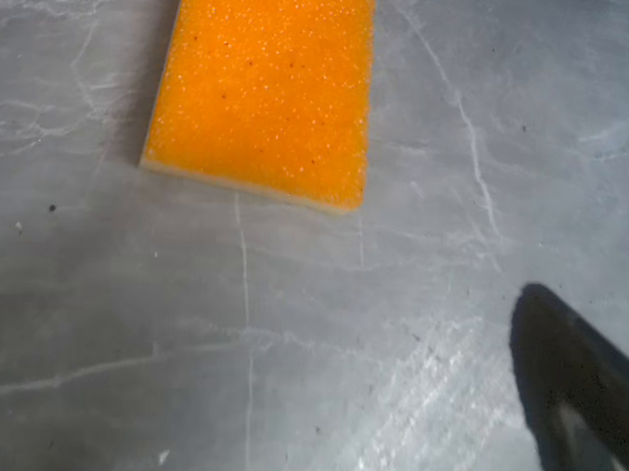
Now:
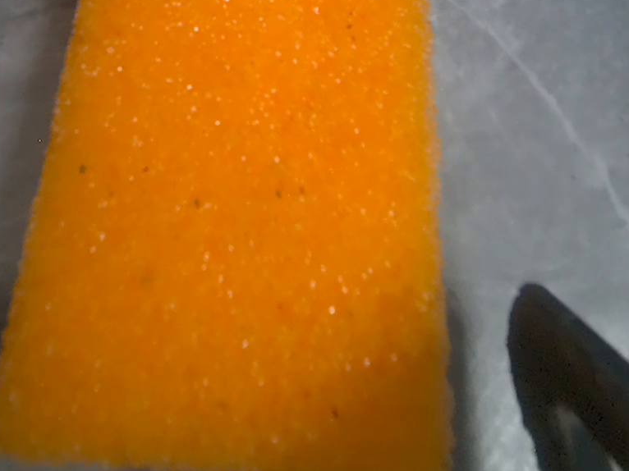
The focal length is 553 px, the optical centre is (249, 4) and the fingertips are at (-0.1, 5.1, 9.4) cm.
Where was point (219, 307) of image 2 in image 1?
[259, 110]
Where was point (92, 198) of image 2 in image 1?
[199, 52]
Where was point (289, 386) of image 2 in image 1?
[291, 147]
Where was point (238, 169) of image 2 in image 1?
[272, 51]
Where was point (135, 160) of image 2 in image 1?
[221, 39]
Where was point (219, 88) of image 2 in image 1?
[264, 12]
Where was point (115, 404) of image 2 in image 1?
[207, 143]
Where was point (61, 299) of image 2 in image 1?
[184, 95]
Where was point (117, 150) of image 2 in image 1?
[212, 32]
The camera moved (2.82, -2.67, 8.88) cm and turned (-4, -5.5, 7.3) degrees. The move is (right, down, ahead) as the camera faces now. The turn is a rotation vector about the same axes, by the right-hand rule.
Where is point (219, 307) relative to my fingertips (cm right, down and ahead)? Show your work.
In image 1: (259, 110)
Lens distortion: small
Without the rotation = (259, 110) rotated by (4, 5.5, -7.3) degrees = (323, 66)
Shift in y = 66 − 307 = -241 px
Pixels from centre = 66 − 4 = 62 px
Depth = (focal length × move down − pixels from centre × move ahead) / shift = (553 × (-2.67) − 62 × 8.88) / (-241) = (-1476.51 − 550.56) / (-241) = -2027.07 / (-241) = 8.4 cm
Right of the camera ≈ -0.4 cm
Down from the camera ≈ 4.3 cm
Offset = (right, down, depth) − fingertips = (-0.4, 4.3, 8.4) − (-0.1, 5.1, 9.4) = (-0.3, -0.8, -1.0) cm
Would the fingertips close on that exact spot? maybe
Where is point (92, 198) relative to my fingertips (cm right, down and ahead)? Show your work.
In image 1: (199, 52)
Lens distortion: small
Without the rotation = (199, 52) rotated by (4, 5.5, -7.3) degrees = (256, 16)
Shift in y = 16 − 198 = -182 px
Pixels from centre = 16 − 4 = 12 px
Depth = (focal length × move down − pixels from centre × move ahead) / shift = (553 × (-2.67) − 12 × 8.88) / (-182) = (-1476.51 − 106.56) / (-182) = -1583.07 / (-182) = 8.7 cm
Right of the camera ≈ -2.5 cm
Down from the camera ≈ 2.9 cm
Offset = (right, down, depth) − fingertips = (-2.5, 2.9, 8.7) − (-0.1, 5.1, 9.4) = (-2.4, -2.2, -0.7) cm
Would the fingertips close on that exact spot? no
